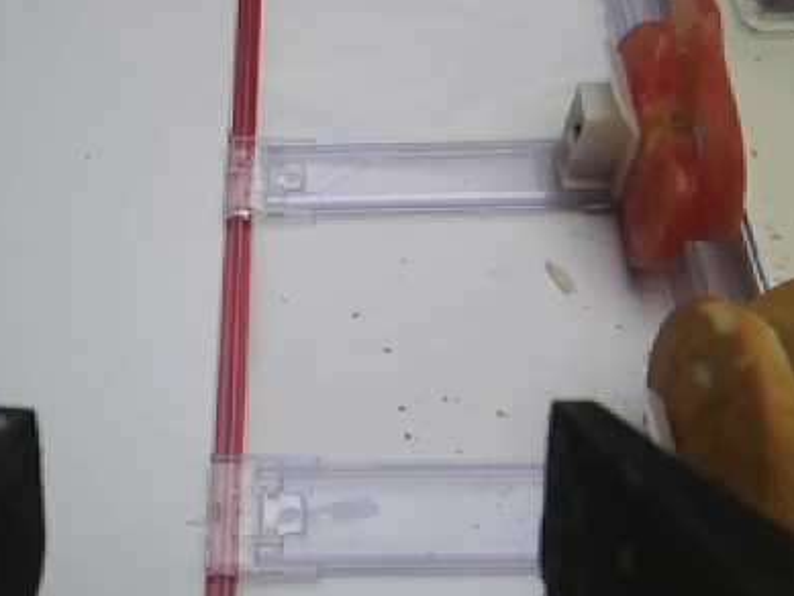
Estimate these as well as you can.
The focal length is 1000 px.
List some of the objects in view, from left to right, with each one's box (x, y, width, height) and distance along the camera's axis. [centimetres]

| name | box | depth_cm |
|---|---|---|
| clear plastic rail | [206, 459, 337, 119] | 33.0 |
| clear plastic rail | [227, 139, 383, 79] | 40.7 |
| red tomato slice | [618, 22, 68, 117] | 36.1 |
| red tomato slice | [621, 137, 79, 132] | 34.2 |
| red tomato slice | [690, 63, 55, 178] | 33.0 |

